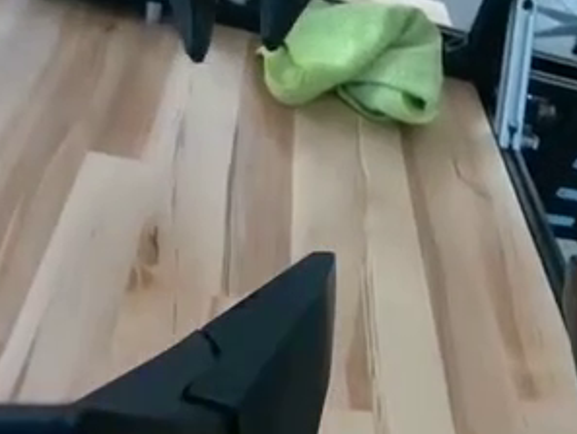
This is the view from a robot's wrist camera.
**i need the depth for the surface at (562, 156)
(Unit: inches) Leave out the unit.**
24.8

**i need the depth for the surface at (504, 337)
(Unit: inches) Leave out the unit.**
14.5

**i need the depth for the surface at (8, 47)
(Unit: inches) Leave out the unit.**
18.7

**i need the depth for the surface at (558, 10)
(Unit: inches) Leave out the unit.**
99.5

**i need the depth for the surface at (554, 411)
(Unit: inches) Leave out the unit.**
13.2

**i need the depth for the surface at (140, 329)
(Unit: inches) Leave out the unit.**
13.0

